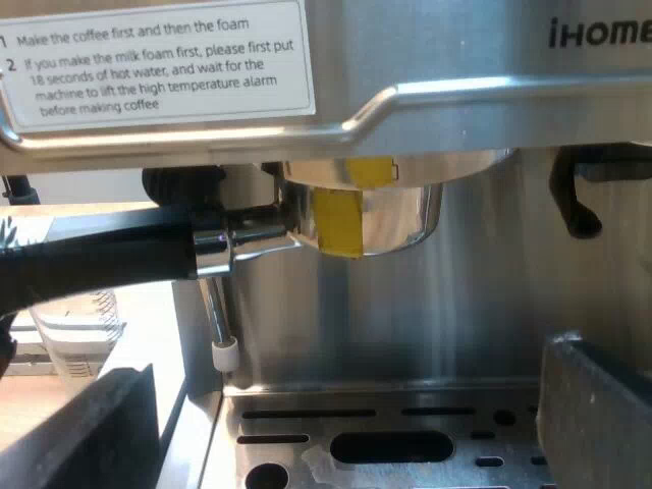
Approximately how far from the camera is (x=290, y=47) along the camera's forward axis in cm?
13.4

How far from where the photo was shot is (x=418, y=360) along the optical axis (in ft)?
1.041

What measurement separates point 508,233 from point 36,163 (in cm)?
20.0

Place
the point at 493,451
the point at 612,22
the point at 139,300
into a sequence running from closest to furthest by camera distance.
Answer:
the point at 612,22 < the point at 493,451 < the point at 139,300

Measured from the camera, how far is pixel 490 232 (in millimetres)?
282

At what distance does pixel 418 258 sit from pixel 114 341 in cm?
20.4

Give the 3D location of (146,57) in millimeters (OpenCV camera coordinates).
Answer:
(-41, -43, 136)

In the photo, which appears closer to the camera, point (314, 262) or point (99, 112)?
point (99, 112)

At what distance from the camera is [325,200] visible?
0.666ft

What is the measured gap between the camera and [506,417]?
301 mm

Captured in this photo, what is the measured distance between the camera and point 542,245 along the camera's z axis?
0.285 meters

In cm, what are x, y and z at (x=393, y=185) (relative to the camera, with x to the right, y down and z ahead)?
(1.6, -1.9, 17.1)

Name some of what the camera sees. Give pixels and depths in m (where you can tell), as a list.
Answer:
- printed label (154, 56): 0.136 m
- measuring glass (76, 327)
- holder (397, 220): 0.205 m

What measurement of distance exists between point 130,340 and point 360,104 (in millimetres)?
289

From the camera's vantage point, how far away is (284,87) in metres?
0.139

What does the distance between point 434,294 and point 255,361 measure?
0.098 m

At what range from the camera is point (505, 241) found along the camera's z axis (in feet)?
0.931

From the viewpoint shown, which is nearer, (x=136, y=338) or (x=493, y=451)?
(x=493, y=451)
